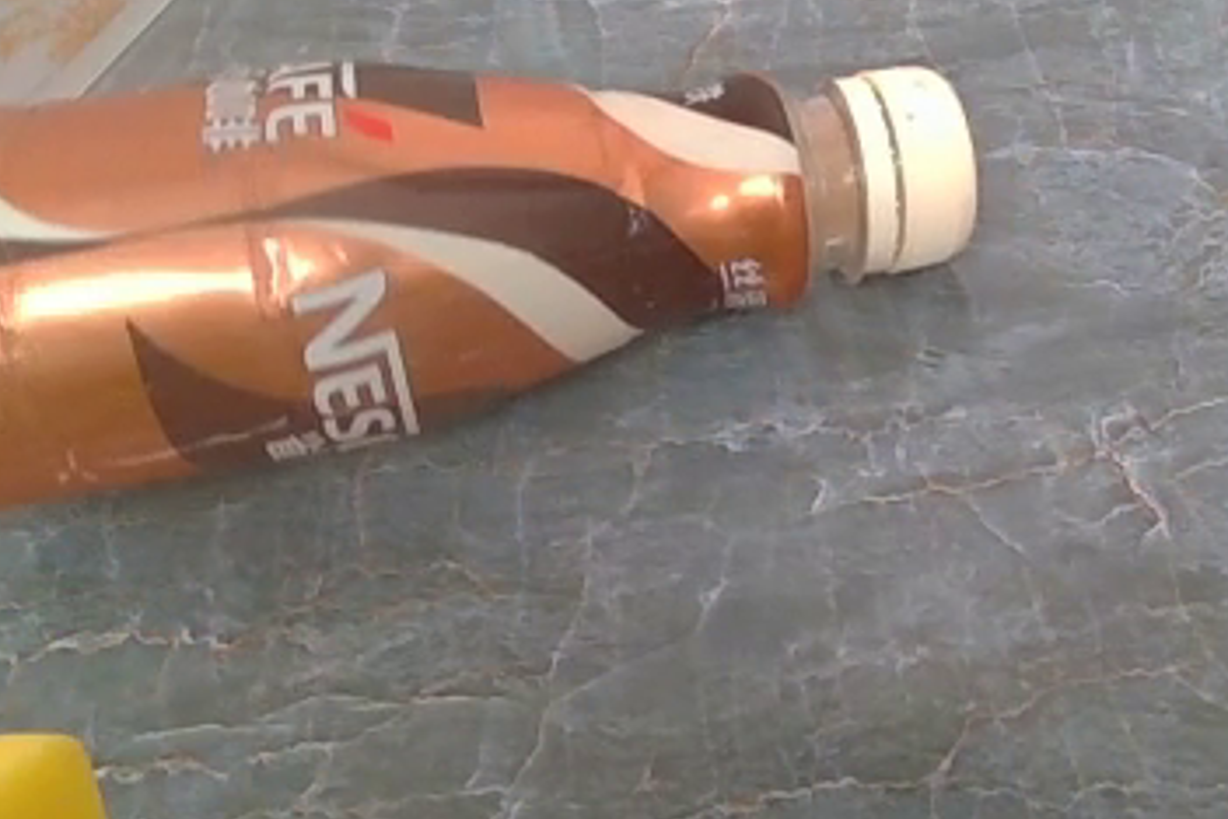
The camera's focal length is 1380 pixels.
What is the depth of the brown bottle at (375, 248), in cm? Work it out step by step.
Physical span ≈ 5.3 cm
Endpoints: (344, 63), (406, 432)
Span in pixels = √((406 − 344)² + (432 − 63)²) = 374 px
Distance = focal length × physical span ÷ span in pixels = 1380 × 5.3 ÷ 374 = 19.6 cm
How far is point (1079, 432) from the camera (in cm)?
20.6
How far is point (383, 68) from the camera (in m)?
0.197
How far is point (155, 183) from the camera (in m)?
0.180
